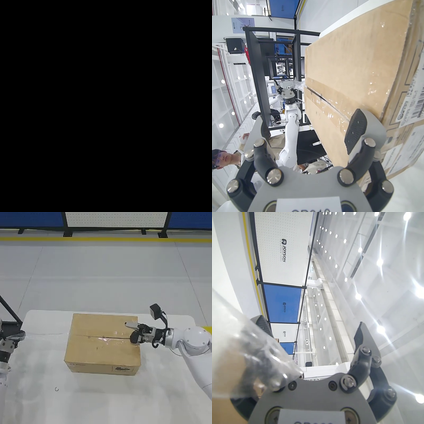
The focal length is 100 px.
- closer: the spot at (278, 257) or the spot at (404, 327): The spot at (278, 257)
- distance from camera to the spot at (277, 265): 1.96 m
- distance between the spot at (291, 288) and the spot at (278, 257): 0.74 m
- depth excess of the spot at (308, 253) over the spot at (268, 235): 0.50 m
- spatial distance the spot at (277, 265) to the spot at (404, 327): 4.64 m
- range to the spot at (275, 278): 2.17 m
